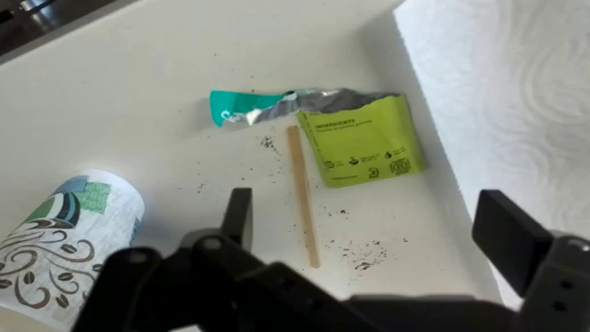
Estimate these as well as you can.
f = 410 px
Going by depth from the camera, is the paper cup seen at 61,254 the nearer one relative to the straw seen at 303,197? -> Yes.
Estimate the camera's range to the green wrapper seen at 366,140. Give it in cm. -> I'd say 24.4 cm.
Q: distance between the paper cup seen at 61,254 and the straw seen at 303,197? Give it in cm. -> Close to 15.4 cm.
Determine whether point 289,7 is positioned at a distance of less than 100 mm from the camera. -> No.
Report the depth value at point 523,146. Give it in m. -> The camera is 0.239 m from point 523,146.
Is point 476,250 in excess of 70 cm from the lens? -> No.
